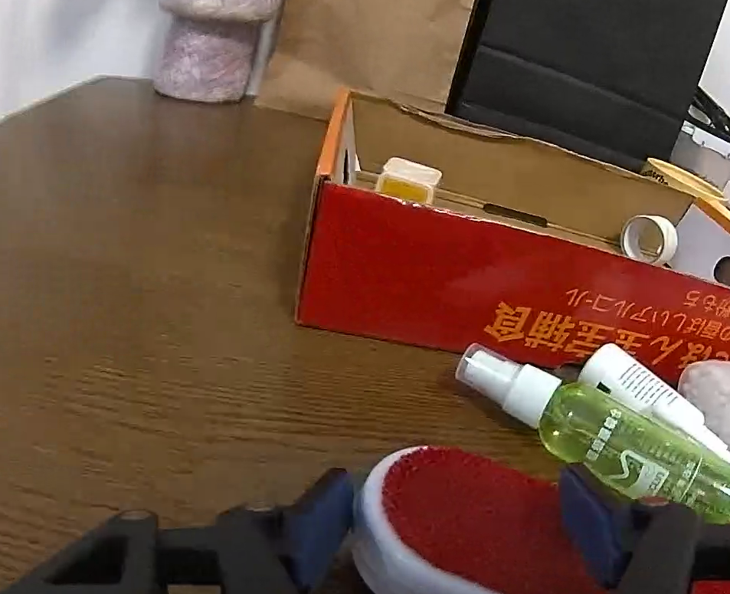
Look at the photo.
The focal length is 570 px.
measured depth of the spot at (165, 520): 15.9 cm
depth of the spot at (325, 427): 21.0 cm
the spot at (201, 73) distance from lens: 56.5 cm
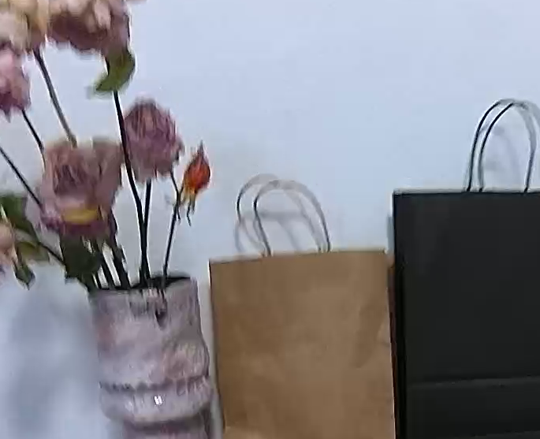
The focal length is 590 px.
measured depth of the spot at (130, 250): 69.1 cm
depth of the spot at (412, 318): 59.0 cm
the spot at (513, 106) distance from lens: 67.3 cm
